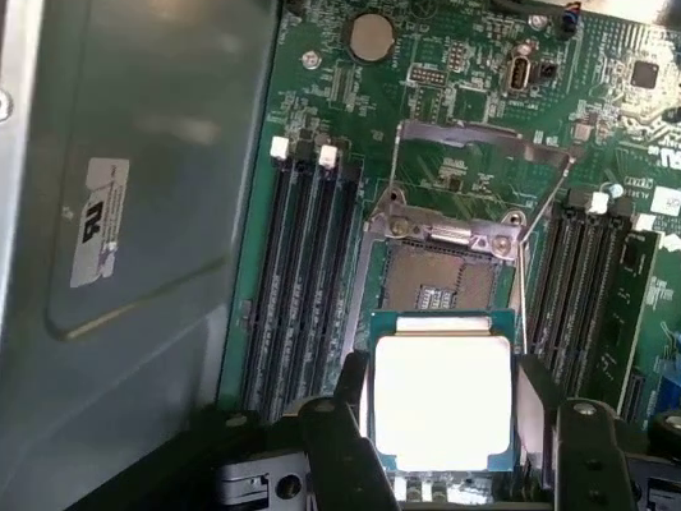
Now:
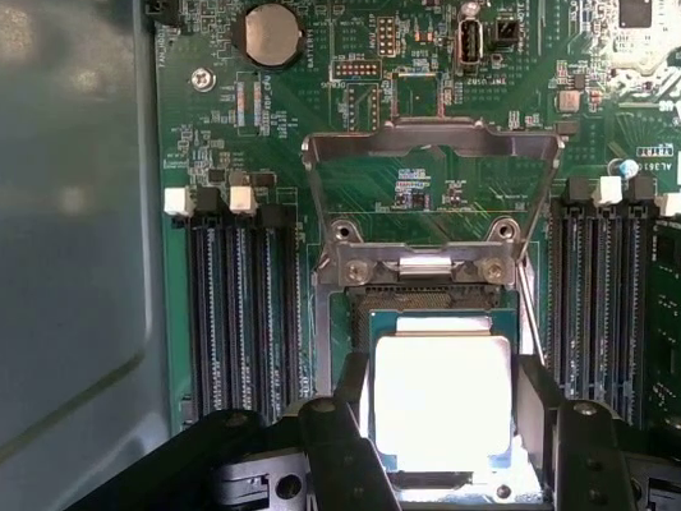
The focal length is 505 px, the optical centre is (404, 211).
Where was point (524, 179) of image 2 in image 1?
[537, 183]
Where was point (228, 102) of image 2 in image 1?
[326, 81]
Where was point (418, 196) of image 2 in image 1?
[455, 180]
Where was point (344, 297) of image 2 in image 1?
[384, 245]
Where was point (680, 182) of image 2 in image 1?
[653, 209]
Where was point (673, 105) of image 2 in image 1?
[659, 150]
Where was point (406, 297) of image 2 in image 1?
[431, 254]
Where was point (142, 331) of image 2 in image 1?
[229, 240]
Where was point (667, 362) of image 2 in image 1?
[615, 338]
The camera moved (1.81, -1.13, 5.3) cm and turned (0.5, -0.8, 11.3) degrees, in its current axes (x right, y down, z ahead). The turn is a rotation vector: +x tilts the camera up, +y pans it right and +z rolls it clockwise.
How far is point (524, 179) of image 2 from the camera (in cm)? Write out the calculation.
In image 1: (537, 183)
Lens distortion: small
Without the rotation = (537, 183) rotated by (-0.5, 0.8, -11.3) degrees = (537, 161)
Disparity in y = 161 − 179 = -18 px
Pixels from centre = 161 − 211 = -50 px
Depth = (focal length × move down − pixels from centre × move ahead) ÷ disparity = (505 × (-1.13) − (-50) × 5.3) ÷ (-18) = (-570.65 − (-265)) ÷ (-18) = -305.65 ÷ (-18) = 17.0 cm
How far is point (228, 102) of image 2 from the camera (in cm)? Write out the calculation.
In image 1: (326, 81)
Lens distortion: small
Without the rotation = (326, 81) rotated by (-0.5, 0.8, -11.3) degrees = (310, 103)
Disparity in x = 310 − 228 = 82 px
Pixels from centre = 310 − 404 = -94 px
Depth = (focal length × move right − pixels from centre × move ahead) ÷ disparity = (505 × 1.81 − (-94) × 5.3) ÷ 82 = (914.05 − (-498.2)) ÷ 82 = 1412.25 ÷ 82 = 17.2 cm
